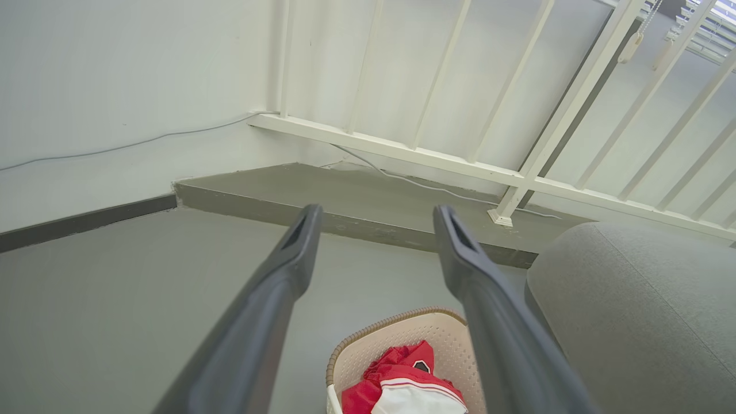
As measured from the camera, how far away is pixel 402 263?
0.807m

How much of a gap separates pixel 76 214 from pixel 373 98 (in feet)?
2.905

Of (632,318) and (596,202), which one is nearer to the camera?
(632,318)

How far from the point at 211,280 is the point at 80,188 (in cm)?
35.0

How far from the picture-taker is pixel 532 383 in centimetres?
5.1

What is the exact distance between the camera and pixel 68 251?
584mm

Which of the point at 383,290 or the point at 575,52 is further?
the point at 575,52

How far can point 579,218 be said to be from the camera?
1.186 meters

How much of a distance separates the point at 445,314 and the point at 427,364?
0.105m

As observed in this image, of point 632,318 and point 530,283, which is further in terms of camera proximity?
point 530,283

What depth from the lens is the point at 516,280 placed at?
860mm

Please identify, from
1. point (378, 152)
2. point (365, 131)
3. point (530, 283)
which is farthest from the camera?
point (365, 131)

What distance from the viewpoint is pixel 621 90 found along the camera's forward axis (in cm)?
92.9

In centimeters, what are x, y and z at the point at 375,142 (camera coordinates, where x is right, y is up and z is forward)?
(2.6, 15.8, 81.9)

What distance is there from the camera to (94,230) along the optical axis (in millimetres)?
644

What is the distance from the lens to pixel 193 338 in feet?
1.676

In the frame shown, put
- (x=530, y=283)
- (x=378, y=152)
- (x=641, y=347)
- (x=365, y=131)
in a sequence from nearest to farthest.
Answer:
(x=641, y=347) < (x=530, y=283) < (x=378, y=152) < (x=365, y=131)

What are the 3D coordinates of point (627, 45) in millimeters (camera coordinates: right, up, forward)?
(711, 414, 725)

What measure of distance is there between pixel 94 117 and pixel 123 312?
1.283 ft

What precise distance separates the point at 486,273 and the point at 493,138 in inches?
44.94

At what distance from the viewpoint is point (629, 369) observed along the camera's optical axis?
42.8 centimetres

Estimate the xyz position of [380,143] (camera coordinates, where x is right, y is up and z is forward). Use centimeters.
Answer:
(3.9, 15.7, 82.1)

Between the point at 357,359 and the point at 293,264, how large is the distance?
0.451 meters
